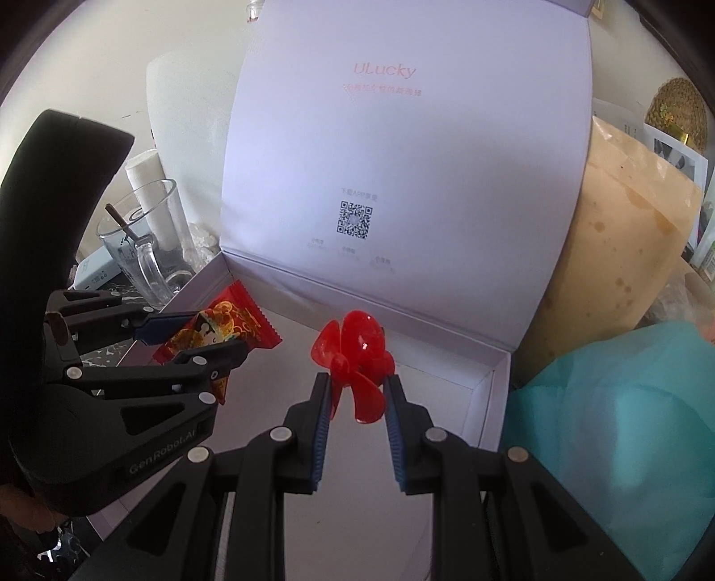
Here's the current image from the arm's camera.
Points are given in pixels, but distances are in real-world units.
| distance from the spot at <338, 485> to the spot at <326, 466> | 1.5 cm |
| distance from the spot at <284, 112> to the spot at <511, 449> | 20.0 cm |
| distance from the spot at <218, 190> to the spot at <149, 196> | 9.7 cm |
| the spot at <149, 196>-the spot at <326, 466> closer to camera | the spot at <326, 466> |
